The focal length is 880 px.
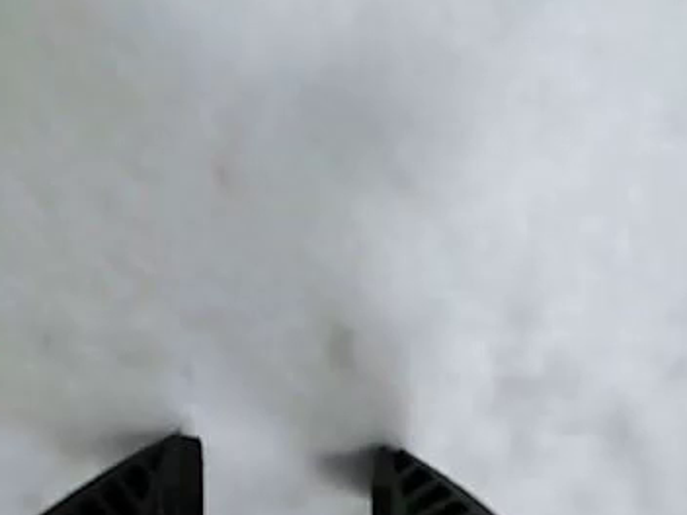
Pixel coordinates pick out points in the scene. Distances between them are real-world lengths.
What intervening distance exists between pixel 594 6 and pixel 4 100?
0.257 ft

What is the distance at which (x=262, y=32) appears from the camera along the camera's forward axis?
11.8 centimetres

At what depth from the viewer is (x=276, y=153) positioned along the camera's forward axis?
0.125 meters

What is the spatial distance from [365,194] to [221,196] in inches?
0.82

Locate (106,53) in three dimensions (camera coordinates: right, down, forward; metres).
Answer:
(-0.031, -0.027, 0.117)

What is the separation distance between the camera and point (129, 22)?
11.6cm

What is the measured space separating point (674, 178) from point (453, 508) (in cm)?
5.6

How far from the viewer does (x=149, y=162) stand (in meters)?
0.124

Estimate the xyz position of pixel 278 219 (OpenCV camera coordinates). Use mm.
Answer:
(-10, -6, 130)

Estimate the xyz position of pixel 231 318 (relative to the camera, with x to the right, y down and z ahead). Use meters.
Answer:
(-0.017, 0.009, 0.136)

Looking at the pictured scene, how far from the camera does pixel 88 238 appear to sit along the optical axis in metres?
0.128

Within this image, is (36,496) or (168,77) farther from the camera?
(36,496)

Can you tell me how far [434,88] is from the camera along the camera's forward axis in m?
0.124

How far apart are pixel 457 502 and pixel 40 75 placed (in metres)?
0.081

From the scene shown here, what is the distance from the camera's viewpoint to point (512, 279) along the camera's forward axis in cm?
13.7

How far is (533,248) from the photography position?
5.32 inches

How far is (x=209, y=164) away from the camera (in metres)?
0.125

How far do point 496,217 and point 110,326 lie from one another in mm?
61

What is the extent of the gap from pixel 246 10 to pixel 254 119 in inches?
0.56

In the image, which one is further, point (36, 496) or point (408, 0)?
point (36, 496)
